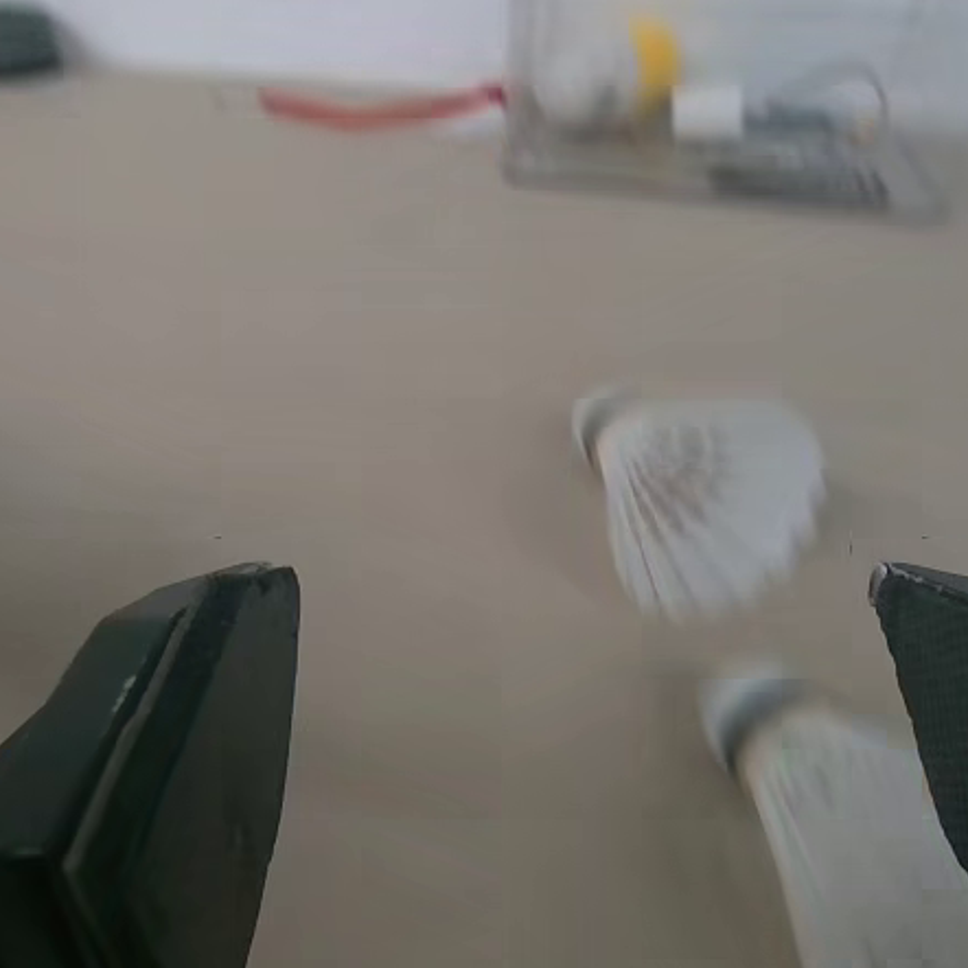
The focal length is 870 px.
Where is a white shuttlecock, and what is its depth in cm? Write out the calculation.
Location: (712, 482)
Edge pixels: (609, 505), (817, 505)
Size in the image = 817 - 609 = 208 px
Actual size ≈ 5.3 cm
Depth = focal length × actual size / size in the image = 870 × 5.3 / 208 = 22.2 cm
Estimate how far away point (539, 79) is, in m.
0.473
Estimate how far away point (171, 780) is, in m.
0.062
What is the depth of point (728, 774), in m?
0.168
